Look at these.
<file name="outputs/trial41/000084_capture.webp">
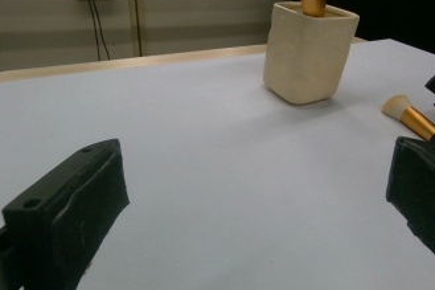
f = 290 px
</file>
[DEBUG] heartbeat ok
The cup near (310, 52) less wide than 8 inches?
Yep.
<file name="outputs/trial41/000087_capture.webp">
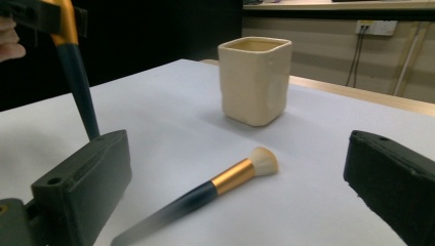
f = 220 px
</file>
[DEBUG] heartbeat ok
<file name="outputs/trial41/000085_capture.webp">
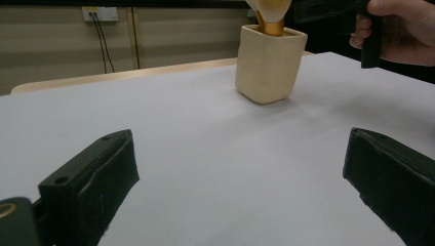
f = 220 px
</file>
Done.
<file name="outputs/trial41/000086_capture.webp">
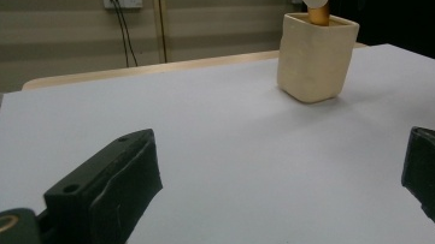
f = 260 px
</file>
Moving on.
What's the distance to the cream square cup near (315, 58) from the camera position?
In this image, the depth of the cream square cup near (315, 58) is roughly 13.1 inches.
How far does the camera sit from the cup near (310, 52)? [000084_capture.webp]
The picture puts the cup near (310, 52) at a depth of 12.6 inches.
